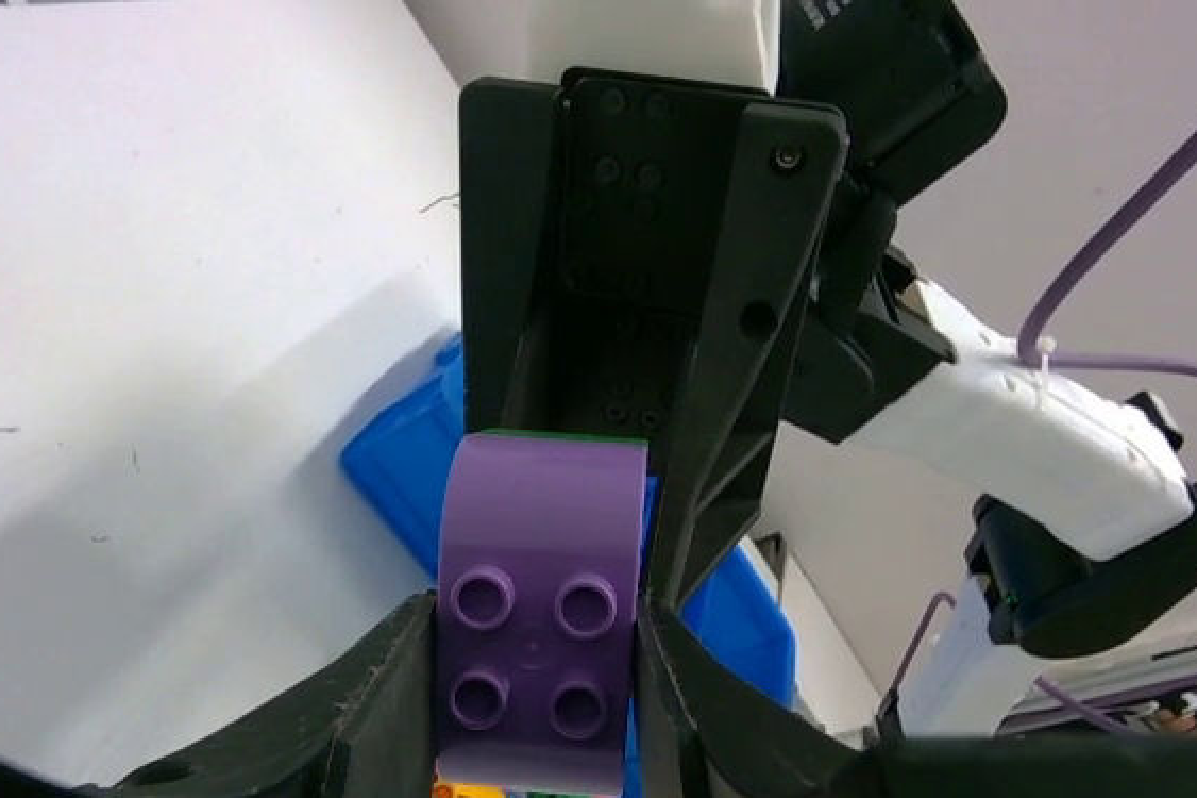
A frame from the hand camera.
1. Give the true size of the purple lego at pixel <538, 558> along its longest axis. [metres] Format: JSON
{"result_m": 0.057}
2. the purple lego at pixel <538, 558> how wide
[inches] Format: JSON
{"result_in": 1.2}
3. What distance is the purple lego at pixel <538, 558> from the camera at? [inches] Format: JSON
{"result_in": 5.1}
